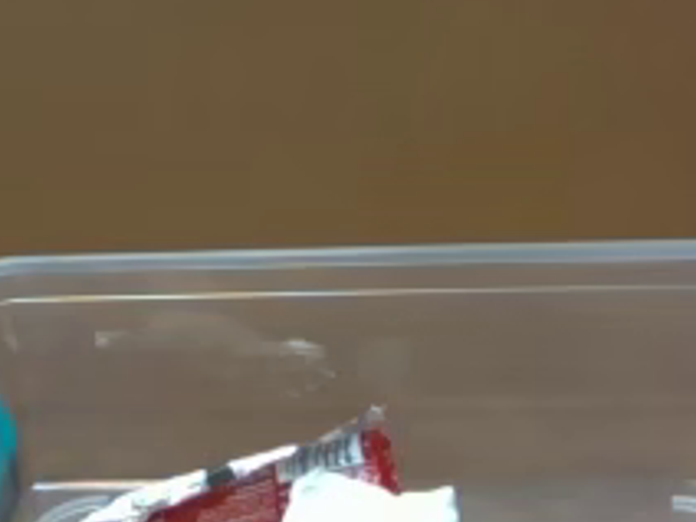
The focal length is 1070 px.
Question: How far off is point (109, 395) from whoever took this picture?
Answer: Approx. 40.7cm.

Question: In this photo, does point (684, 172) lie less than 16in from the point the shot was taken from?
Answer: No.

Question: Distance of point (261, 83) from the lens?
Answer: Approx. 59.3cm.

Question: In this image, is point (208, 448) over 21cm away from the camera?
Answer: Yes.

